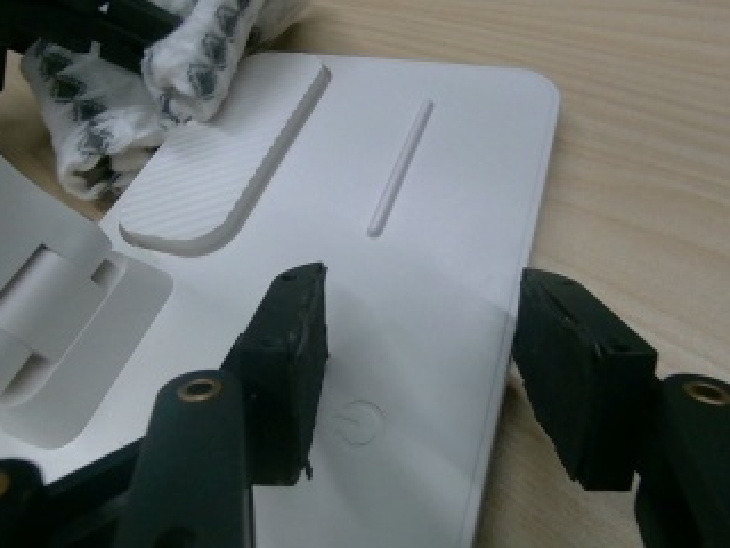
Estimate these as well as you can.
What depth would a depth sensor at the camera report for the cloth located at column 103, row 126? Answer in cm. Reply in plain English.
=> The range from the camera to the cloth located at column 103, row 126 is 16.6 centimetres.
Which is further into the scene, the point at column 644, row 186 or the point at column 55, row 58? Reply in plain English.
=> Comparing the point at column 644, row 186 with the point at column 55, row 58, the object at greater depth is the point at column 55, row 58.
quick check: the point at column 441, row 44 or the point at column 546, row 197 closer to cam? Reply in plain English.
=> Out of the point at column 441, row 44 and the point at column 546, row 197, closest to the camera is the point at column 546, row 197.
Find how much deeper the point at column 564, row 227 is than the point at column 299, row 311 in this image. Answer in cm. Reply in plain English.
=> The camera's distance to the point at column 564, row 227 is greater than its distance to the point at column 299, row 311 by 5.9 centimetres.
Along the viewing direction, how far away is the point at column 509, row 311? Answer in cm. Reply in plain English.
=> The camera is separated from the point at column 509, row 311 by 9.4 centimetres.
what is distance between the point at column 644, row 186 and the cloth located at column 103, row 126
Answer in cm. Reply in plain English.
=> distance from the point at column 644, row 186 to the cloth located at column 103, row 126 is roughly 17.1 centimetres
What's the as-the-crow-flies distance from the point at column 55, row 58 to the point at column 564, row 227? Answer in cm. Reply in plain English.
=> distance from the point at column 55, row 58 to the point at column 564, row 227 is roughly 17.2 centimetres
